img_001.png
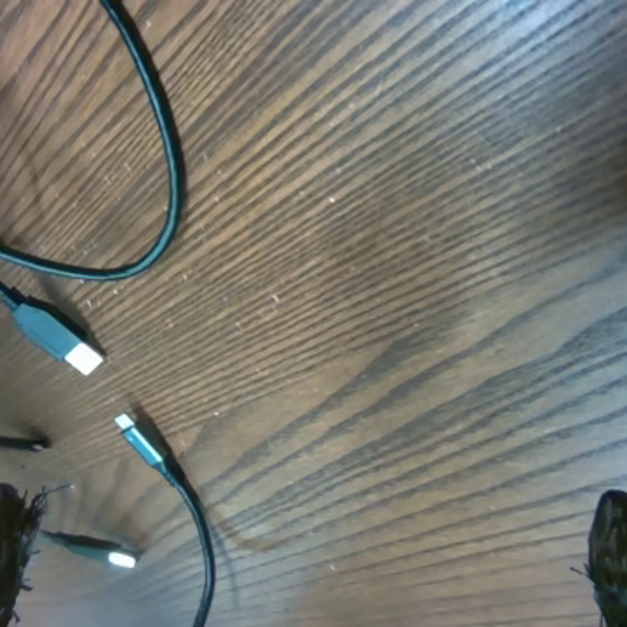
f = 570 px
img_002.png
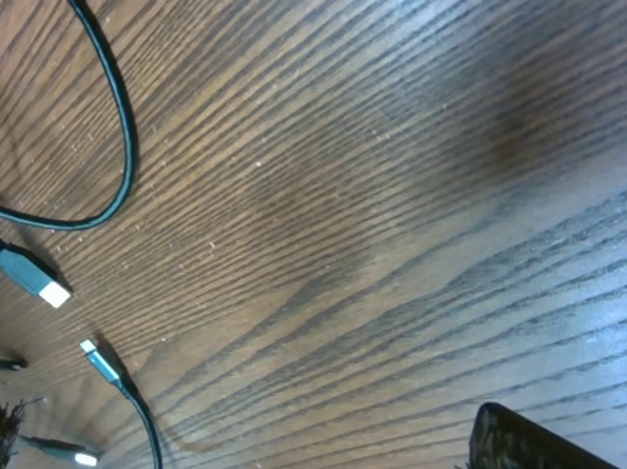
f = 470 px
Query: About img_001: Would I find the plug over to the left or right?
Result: left
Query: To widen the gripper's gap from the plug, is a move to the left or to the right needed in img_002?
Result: right
